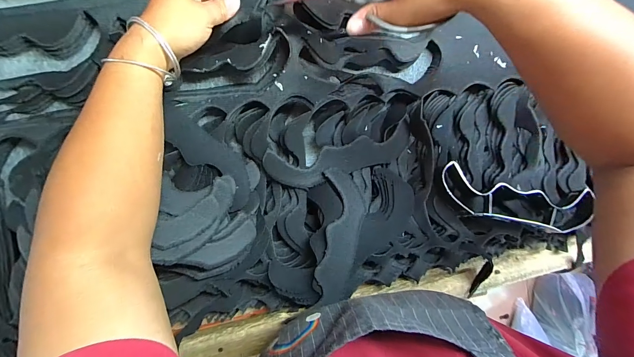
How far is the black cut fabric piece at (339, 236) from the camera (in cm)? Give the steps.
Edge pixels: (340, 170), (327, 303)
Real span ≈ 17.8 cm
Span in the image = √((340 - 327)² + (303 - 170)²) = 134 px
Focal length ≈ 300 px
Depth = focal length · real span / span in the image = 300 · 17.8 / 134 = 39.9 cm
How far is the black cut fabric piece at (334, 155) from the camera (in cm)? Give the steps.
Edge pixels: (266, 172), (408, 140)
Real span ≈ 20.5 cm
Span in the image = √((408 - 266)² + (172 - 140)²) = 146 px
Depth = focal length · real span / span in the image = 300 · 20.5 / 146 = 42.1 cm
